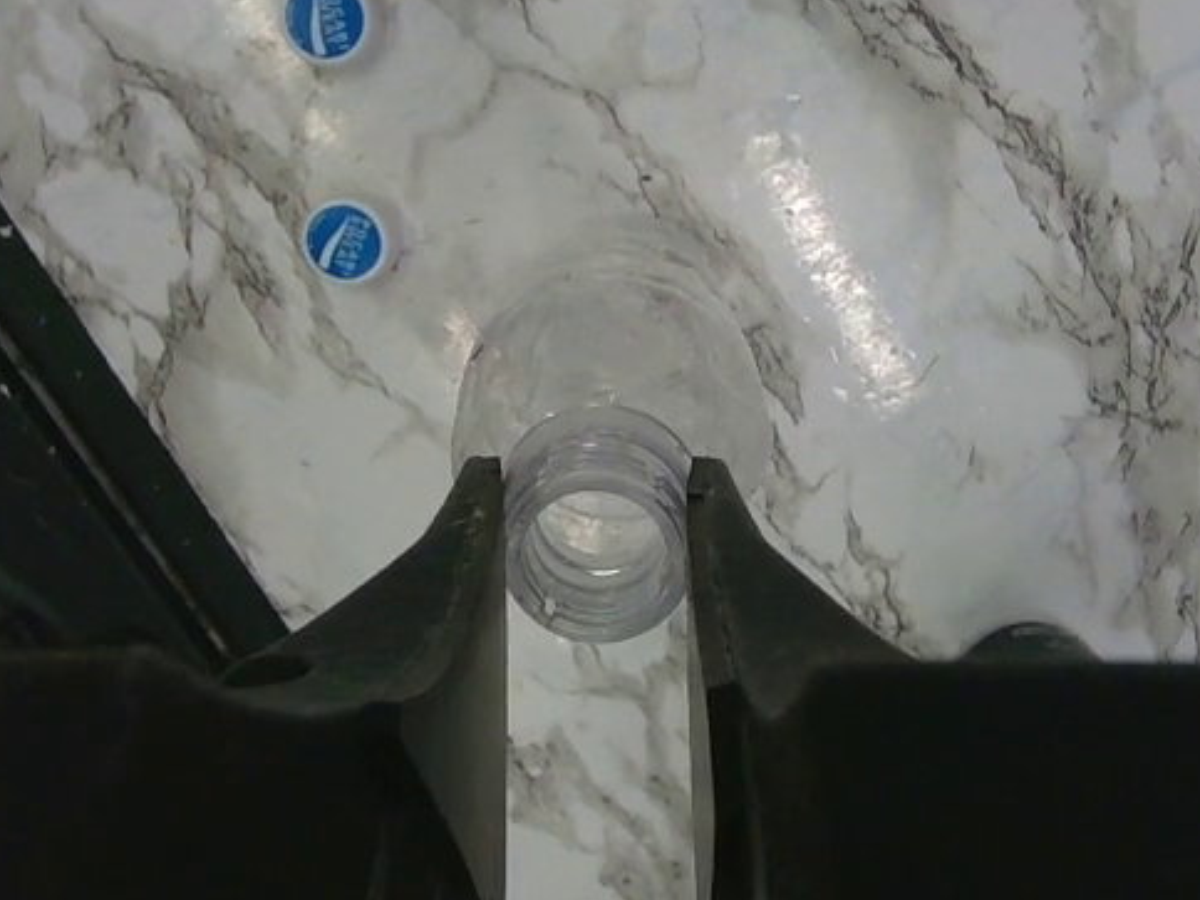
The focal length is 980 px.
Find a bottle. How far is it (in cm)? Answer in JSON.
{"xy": [583, 427], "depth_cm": 14.8}
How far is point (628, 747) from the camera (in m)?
0.381
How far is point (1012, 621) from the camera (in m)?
0.370
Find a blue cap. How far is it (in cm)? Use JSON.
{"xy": [326, 6], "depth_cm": 30.2}
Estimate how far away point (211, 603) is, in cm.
37.5
